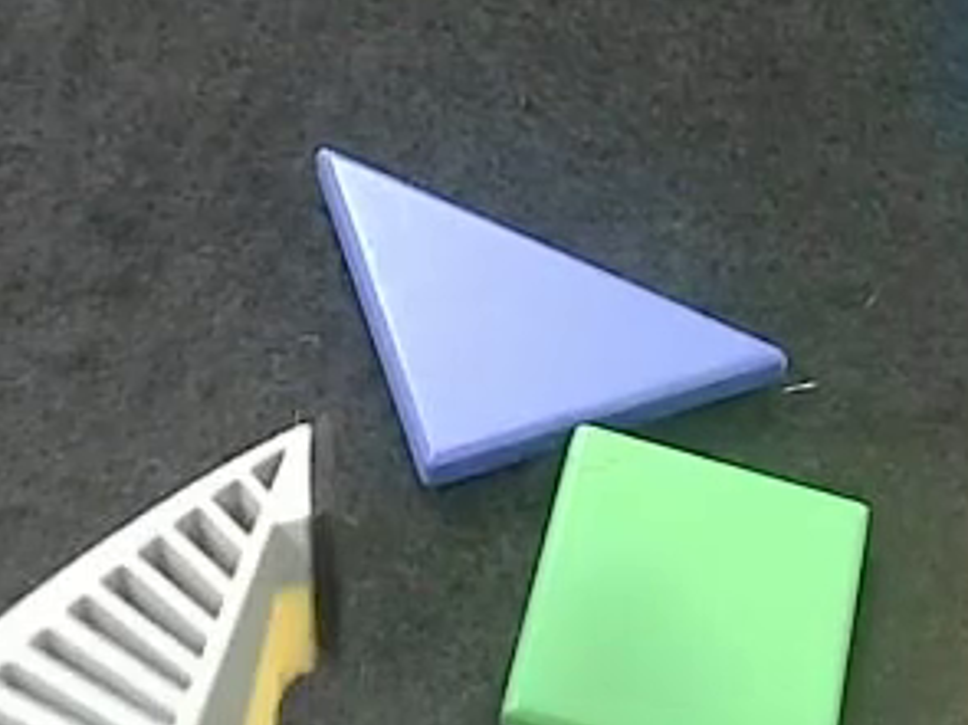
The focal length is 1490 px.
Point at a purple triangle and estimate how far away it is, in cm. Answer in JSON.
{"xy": [523, 329], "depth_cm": 18.2}
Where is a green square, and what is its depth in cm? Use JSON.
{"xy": [694, 615], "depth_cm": 16.3}
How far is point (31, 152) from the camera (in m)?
0.204
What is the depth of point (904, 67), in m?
0.214
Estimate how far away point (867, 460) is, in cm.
18.3
